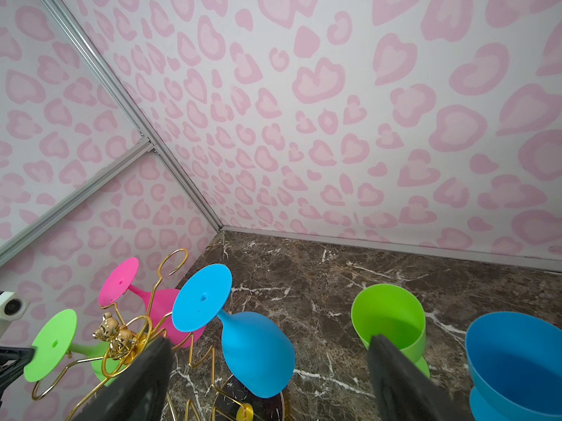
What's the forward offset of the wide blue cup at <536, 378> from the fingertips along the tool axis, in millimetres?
Something like 87 millimetres.

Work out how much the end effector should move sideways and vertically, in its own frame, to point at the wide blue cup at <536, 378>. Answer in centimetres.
The sideways and vertical offset from the gripper's axis to the wide blue cup at <536, 378> is 28.7 centimetres to the right and 17.2 centimetres down.

